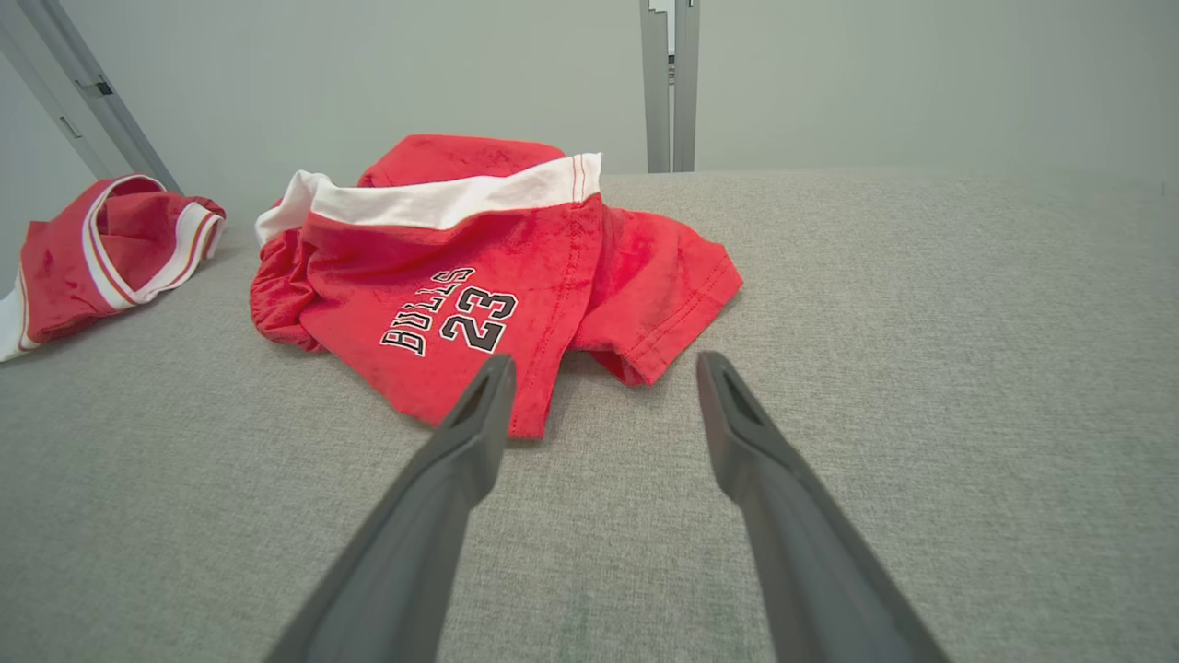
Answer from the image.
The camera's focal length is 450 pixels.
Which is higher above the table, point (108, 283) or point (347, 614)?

point (347, 614)

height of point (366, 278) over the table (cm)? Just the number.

3.2

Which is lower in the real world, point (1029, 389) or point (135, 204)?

point (1029, 389)

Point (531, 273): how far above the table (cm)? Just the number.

3.3

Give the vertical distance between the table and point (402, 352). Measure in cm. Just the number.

2.6

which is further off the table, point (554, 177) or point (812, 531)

point (812, 531)

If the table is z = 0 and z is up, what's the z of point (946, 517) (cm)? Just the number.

0.0

